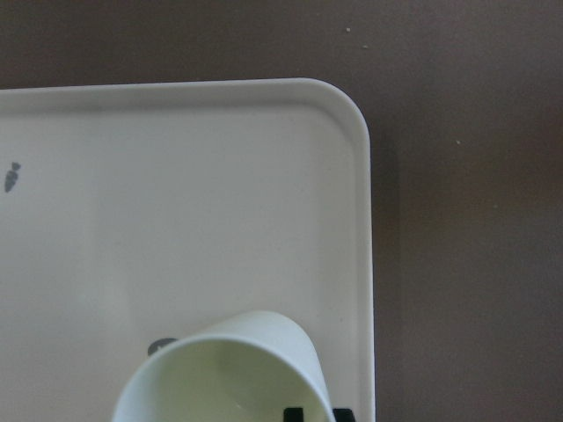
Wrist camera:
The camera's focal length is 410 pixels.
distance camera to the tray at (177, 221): 218 mm
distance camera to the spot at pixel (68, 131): 223 mm
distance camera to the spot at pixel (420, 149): 211 mm
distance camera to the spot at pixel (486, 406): 206 mm
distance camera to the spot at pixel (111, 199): 221 mm
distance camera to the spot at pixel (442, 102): 210 mm
